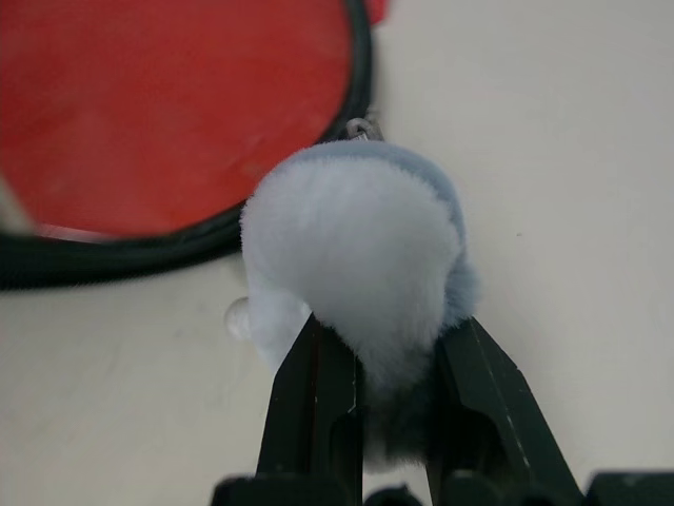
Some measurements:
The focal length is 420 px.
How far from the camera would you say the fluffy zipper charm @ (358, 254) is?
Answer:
approx. 2.5 inches
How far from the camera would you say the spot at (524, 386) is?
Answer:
approx. 2.5 inches
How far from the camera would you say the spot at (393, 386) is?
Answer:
approx. 2.6 inches
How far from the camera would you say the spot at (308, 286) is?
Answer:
approx. 2.7 inches
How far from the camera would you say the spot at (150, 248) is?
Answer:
approx. 5.5 inches
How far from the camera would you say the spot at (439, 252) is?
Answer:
approx. 2.6 inches
